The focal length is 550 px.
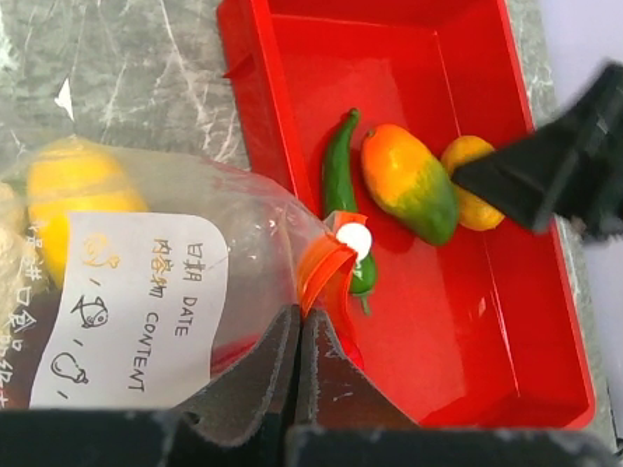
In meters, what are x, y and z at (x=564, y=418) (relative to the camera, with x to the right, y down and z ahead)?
(0.237, 0.174, 0.496)

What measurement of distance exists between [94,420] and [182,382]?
0.139 meters

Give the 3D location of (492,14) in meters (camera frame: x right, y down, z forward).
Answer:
(0.172, -0.209, 0.523)

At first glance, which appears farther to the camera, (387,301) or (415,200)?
(387,301)

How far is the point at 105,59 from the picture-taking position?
375 mm

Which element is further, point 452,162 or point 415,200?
point 452,162

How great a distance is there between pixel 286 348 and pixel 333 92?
1.311 feet

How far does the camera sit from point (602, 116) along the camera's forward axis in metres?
0.289

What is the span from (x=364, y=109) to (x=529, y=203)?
21.4 cm

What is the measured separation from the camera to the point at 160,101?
0.393 meters

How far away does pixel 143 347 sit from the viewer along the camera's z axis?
16.8 centimetres

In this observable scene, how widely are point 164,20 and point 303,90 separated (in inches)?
4.74

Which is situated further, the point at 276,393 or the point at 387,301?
the point at 387,301

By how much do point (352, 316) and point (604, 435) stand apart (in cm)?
43.9

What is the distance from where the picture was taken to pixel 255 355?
0.348 ft

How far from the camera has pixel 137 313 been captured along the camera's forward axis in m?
0.170

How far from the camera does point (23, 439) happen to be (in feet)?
0.108

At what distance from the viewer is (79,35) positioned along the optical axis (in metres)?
0.368

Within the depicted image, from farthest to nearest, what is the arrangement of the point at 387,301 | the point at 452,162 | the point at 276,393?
the point at 452,162 > the point at 387,301 > the point at 276,393

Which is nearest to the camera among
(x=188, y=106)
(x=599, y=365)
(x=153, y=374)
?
(x=153, y=374)

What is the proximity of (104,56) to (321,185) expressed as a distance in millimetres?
184

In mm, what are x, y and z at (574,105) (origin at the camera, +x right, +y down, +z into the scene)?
(148, -72, 305)

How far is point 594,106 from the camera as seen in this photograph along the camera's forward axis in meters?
0.294
